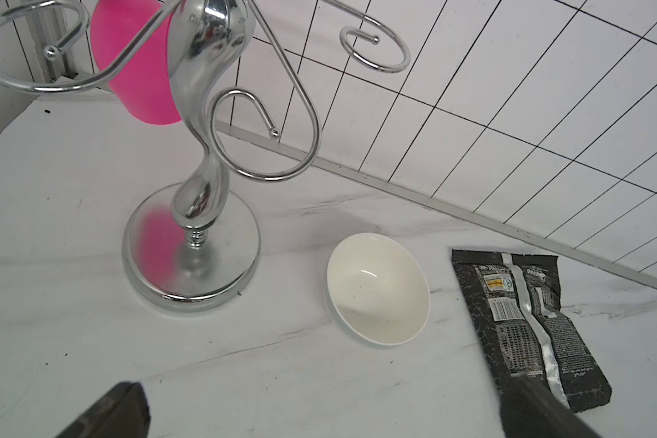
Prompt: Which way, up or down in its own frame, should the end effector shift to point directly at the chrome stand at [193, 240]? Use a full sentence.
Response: In gripper coordinates, pointing straight at the chrome stand at [193, 240] requires the gripper to move down.

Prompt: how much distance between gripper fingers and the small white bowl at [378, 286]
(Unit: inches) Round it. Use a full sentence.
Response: The separation between the fingertips and the small white bowl at [378, 286] measures 14 in.

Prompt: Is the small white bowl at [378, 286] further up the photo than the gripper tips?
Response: Yes.

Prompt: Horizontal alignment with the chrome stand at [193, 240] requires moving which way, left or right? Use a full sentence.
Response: Relative to the gripper, the chrome stand at [193, 240] is on the left.

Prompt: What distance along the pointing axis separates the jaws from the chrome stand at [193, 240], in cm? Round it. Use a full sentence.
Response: Moving straight along its axis, the tool tip reaches the level of the chrome stand at [193, 240] after 27 cm.

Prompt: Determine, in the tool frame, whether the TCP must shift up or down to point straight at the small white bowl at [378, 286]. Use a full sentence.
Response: In gripper coordinates, pointing straight at the small white bowl at [378, 286] requires the gripper to move down.

